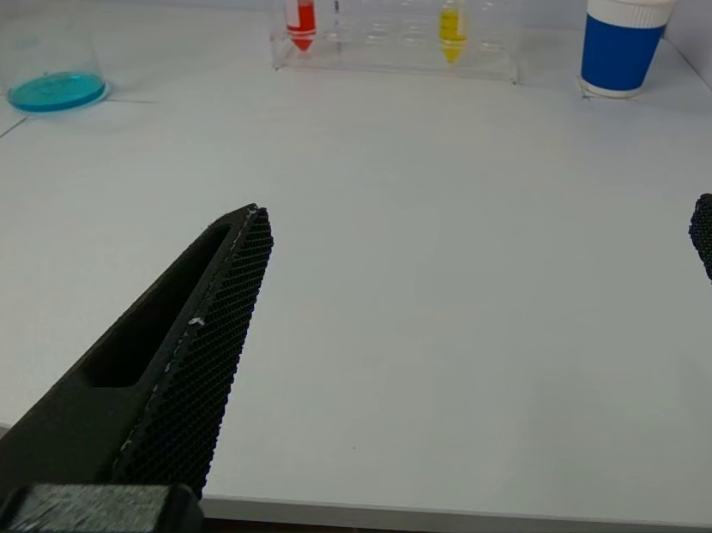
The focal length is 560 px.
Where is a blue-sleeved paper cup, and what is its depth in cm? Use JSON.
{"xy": [630, 2], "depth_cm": 45.7}
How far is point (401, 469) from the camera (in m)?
0.22
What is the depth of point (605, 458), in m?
0.23
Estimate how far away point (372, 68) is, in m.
0.54
